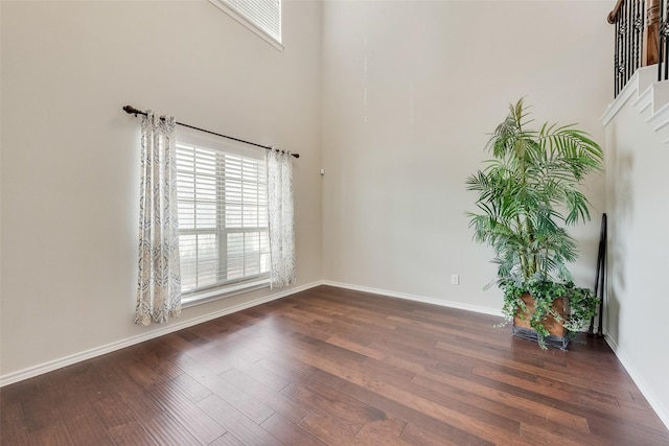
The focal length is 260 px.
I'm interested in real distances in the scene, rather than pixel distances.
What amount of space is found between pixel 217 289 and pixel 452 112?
3624 millimetres

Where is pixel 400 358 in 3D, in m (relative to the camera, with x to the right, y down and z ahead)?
(0.54, 1.11, 2.15)

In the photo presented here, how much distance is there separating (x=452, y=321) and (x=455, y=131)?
230 centimetres

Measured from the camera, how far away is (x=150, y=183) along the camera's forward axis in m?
2.40

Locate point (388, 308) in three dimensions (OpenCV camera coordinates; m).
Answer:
(0.68, 1.08, 3.33)

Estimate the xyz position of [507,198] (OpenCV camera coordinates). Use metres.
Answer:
(1.50, -0.21, 2.29)

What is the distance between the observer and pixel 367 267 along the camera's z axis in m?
4.07

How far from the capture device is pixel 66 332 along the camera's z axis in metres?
2.08

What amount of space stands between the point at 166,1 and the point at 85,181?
1.97 meters

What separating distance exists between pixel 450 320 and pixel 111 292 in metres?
3.33

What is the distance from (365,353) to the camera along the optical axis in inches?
88.0

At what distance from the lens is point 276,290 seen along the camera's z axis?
12.5 feet

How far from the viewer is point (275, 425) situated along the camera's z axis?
57.4 inches

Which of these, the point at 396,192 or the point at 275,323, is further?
the point at 396,192

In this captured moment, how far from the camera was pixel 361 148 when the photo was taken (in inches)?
162

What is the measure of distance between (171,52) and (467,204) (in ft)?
12.0

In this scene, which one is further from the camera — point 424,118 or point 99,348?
point 424,118

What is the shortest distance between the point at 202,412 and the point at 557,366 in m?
2.54

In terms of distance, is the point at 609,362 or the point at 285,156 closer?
the point at 609,362

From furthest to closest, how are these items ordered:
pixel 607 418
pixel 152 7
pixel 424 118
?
pixel 424 118 → pixel 152 7 → pixel 607 418

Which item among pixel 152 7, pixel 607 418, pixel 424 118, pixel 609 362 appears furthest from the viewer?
pixel 424 118

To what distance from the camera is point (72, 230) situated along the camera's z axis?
2096 mm

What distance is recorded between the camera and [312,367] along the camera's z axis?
6.66ft
